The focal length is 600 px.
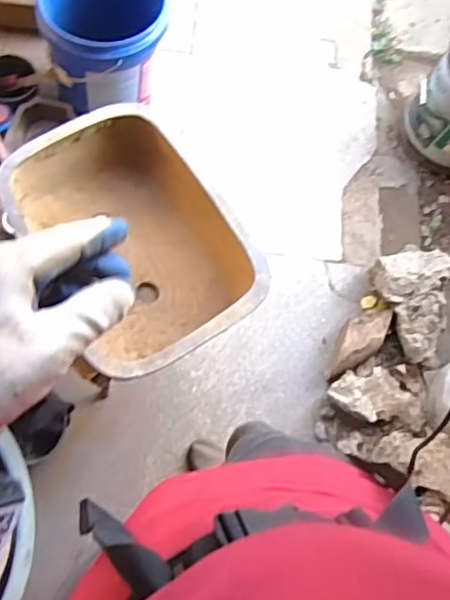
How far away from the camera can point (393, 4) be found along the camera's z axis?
187.5 cm

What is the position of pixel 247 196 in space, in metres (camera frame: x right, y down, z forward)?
(0.057, -0.270, 1.539)

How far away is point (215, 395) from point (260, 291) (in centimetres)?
47.3

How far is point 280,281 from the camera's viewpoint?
1.52m

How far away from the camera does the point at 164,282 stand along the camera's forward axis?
1.16 m

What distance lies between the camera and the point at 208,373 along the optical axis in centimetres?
143.0

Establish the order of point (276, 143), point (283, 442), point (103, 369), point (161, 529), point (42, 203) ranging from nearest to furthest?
point (161, 529) < point (283, 442) < point (103, 369) < point (42, 203) < point (276, 143)

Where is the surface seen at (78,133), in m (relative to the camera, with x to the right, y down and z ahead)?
(-0.274, -0.311, 1.071)

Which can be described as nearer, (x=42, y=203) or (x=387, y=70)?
(x=42, y=203)

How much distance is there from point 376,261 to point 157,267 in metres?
0.65

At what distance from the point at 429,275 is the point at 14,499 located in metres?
1.27

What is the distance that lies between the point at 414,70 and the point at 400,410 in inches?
40.55

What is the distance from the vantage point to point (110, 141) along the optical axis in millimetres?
1112

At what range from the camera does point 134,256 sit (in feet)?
3.77

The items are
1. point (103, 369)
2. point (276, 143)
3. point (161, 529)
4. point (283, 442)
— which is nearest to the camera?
point (161, 529)

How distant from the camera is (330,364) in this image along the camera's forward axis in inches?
58.62

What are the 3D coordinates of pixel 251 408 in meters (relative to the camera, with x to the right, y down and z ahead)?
(0.055, 0.242, 1.437)

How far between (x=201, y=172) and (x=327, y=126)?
406 mm

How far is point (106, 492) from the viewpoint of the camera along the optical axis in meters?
1.34

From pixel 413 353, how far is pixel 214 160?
0.66 metres

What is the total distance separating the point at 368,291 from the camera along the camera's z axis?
1548 millimetres

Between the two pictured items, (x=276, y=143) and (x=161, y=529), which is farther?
(x=276, y=143)

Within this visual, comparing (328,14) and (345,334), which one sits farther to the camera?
(328,14)
